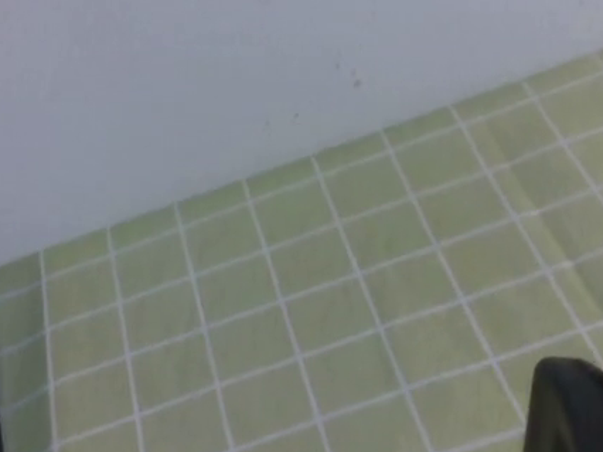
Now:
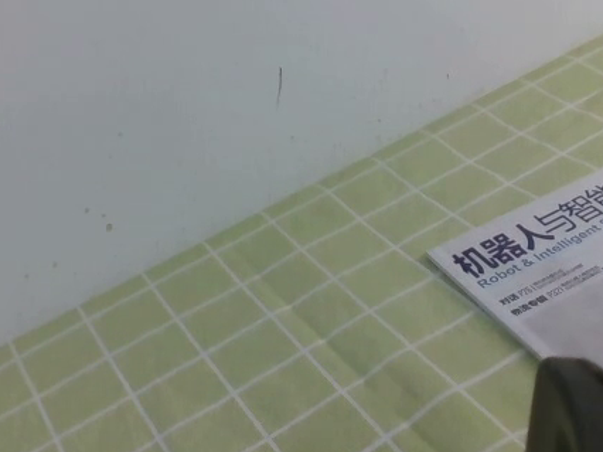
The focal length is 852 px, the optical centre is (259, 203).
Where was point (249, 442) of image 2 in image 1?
[473, 359]
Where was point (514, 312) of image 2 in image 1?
out of view
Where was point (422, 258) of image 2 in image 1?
out of view
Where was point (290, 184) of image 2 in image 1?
[563, 56]
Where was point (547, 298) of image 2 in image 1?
out of view
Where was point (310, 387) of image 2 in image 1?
[547, 315]
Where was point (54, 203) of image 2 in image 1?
[305, 60]
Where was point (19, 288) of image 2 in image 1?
[258, 136]
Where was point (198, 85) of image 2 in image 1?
out of view
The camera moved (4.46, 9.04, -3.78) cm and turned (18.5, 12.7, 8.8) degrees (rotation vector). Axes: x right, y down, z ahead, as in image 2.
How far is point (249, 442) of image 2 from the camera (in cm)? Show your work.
Match in image 1: (473, 359)
Lens distortion: small
Without the rotation = (473, 359) rotated by (-18.5, -12.7, -8.8) degrees = (337, 636)
Disparity in y = 636 - 442 = 194 px
Pixels from centre = 636 - 203 = 433 px
Depth = (focal length · move down - pixels from centre · move ahead) / disparity = (852 · 9.04 - 433 · (-3.78)) / 194 = (7702.08 - (-1636.74)) / 194 = 9338.82 / 194 = 48.1 cm
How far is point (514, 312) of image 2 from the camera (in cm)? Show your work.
Match in image 1: out of view, so can't triangulate
Depth ≈ 50.3 cm
